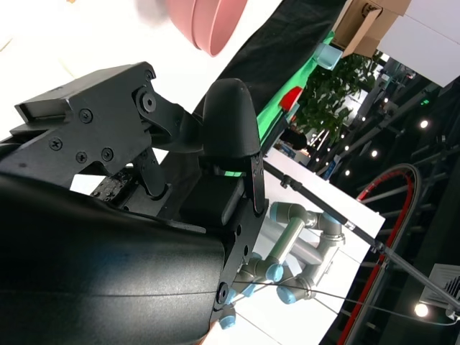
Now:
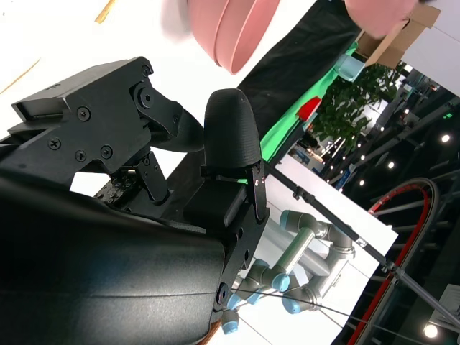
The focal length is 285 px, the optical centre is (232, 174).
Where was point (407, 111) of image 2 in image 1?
[386, 99]
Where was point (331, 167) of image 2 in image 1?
[317, 159]
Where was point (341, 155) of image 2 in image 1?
[326, 147]
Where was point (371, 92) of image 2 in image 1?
[351, 83]
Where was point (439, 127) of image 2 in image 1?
[417, 114]
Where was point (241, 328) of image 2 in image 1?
[238, 322]
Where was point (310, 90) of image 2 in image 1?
[291, 80]
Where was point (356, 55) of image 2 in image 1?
[334, 45]
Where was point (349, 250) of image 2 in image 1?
[339, 237]
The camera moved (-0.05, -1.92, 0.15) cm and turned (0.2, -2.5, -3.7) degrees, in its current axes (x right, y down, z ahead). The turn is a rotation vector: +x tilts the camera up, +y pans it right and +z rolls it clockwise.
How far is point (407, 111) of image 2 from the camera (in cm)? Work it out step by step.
Match in image 1: (386, 99)
Lens distortion: small
Corrected for the turn = (386, 99) rotated by (-0.2, 2.5, 3.7) degrees = (407, 109)
Parallax in y = 109 - 111 = -2 px, too small to triangulate
Estimated depth ≈ 425.3 cm
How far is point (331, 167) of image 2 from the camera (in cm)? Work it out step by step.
Match in image 1: (317, 159)
Lens distortion: small
Corrected for the turn = (317, 159) rotated by (-0.2, 2.5, 3.7) degrees = (331, 166)
Parallax in y = 166 - 167 = -1 px, too small to triangulate
Estimated depth ≈ 458.0 cm
